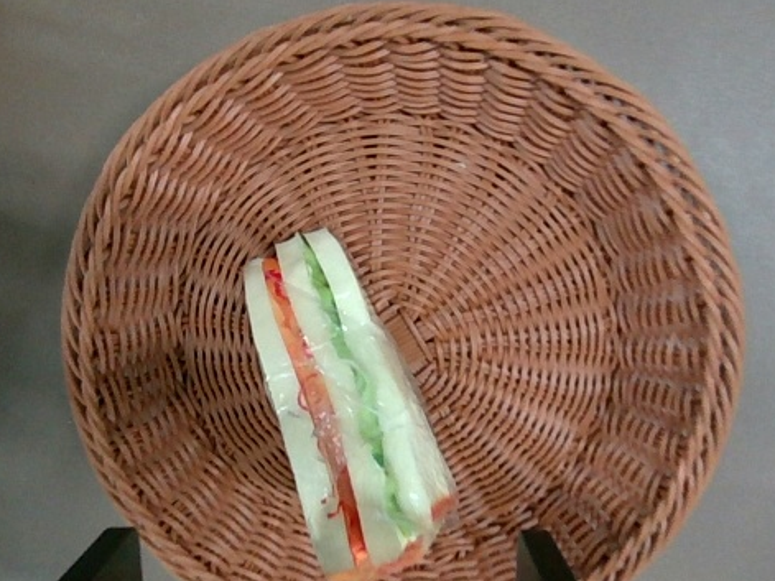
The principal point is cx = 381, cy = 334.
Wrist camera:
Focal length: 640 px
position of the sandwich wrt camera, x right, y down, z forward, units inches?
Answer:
(-0.5, 1.2, 9.4)
